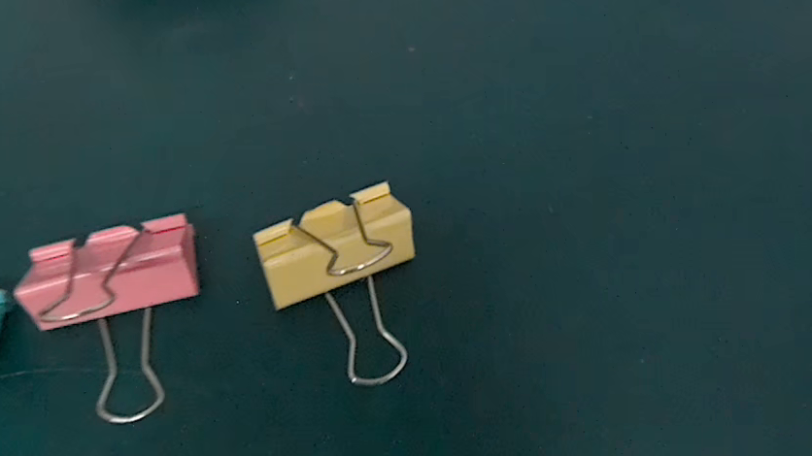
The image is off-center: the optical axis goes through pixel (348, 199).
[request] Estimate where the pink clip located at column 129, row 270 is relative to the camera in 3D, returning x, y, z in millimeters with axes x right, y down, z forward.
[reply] (-81, 25, 215)
